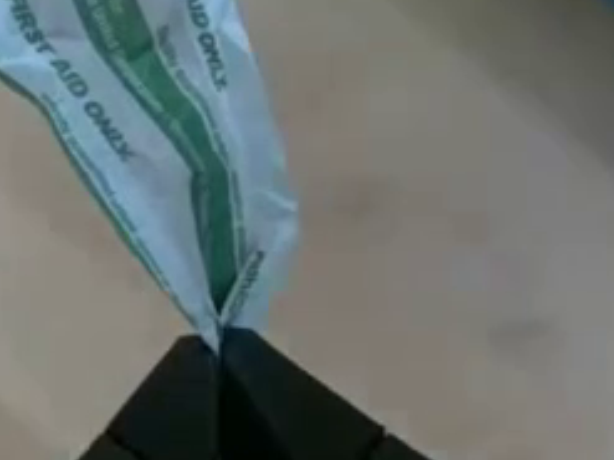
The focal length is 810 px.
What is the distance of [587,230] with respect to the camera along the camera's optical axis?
0.669 feet

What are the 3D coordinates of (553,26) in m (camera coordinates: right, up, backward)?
(0.053, 0.045, -0.194)

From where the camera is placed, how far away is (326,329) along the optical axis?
0.203 meters

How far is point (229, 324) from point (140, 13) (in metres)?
0.043

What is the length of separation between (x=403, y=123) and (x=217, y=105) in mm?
92

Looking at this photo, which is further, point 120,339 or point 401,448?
point 120,339

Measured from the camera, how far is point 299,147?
194mm

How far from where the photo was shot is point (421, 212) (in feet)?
0.655

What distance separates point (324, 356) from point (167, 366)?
0.116m

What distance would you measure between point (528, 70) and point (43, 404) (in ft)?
0.465

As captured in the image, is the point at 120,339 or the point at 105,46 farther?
the point at 120,339

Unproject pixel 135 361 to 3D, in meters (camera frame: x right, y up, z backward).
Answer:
(-0.044, -0.034, -0.201)

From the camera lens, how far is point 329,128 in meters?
0.194

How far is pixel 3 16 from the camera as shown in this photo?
3.99 inches

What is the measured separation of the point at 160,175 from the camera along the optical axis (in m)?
0.106

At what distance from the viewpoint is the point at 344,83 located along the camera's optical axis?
19.2 cm

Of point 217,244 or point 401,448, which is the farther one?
point 217,244
